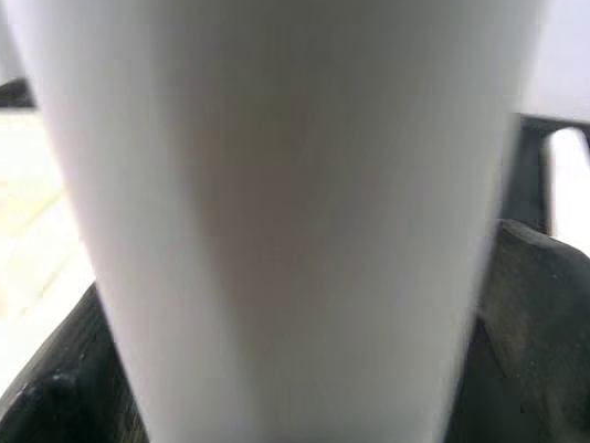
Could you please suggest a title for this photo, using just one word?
Closeup
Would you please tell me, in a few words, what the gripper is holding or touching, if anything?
A smooth, whitish tapered object
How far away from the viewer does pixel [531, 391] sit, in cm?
7.1
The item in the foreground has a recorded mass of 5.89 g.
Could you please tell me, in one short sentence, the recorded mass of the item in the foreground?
Its recorded mass is 5.89 g.
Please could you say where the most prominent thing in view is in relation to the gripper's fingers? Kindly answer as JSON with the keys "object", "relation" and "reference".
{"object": "whitish tapered object", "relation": "between", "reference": "dark gripper fingers"}
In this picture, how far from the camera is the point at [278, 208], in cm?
4.7
